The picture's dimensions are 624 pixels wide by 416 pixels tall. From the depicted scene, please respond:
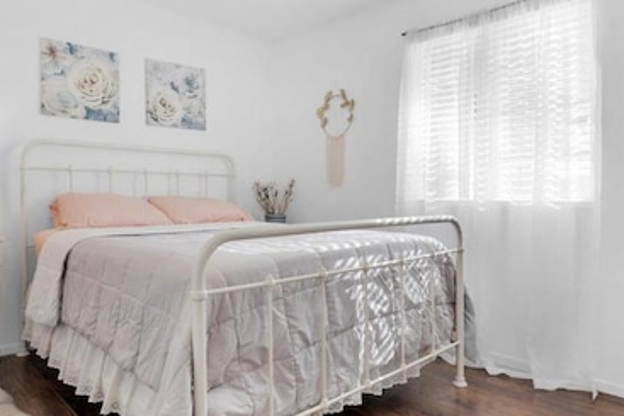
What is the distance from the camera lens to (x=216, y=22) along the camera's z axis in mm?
4063

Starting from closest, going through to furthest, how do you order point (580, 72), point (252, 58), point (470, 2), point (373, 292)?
point (373, 292) → point (580, 72) → point (470, 2) → point (252, 58)

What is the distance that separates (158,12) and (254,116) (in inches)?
45.7

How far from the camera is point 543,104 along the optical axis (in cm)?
264

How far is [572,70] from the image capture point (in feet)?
8.40

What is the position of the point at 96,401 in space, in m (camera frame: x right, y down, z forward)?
(-0.95, 0.85, 2.11)

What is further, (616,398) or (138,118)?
(138,118)

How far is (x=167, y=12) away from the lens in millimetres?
3796

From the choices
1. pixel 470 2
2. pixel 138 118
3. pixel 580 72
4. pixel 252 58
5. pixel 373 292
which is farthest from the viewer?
pixel 252 58

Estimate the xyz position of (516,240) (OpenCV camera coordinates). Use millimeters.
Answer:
(1175, 186, 2782)

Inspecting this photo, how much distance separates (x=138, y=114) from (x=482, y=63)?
2.45 metres

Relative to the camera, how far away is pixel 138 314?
5.88 ft

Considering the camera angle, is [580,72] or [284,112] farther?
[284,112]

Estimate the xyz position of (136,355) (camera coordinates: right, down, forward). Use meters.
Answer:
(-0.64, 0.54, 1.76)

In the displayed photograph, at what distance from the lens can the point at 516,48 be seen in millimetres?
2766

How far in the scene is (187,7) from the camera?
12.3 ft

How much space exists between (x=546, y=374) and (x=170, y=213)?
8.27 feet

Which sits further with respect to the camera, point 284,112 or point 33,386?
point 284,112

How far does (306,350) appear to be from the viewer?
1843mm

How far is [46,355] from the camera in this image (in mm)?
2555

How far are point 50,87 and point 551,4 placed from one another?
3.13 m

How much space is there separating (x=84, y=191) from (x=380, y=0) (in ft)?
8.28

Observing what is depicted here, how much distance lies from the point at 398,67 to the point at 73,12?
2.29 m
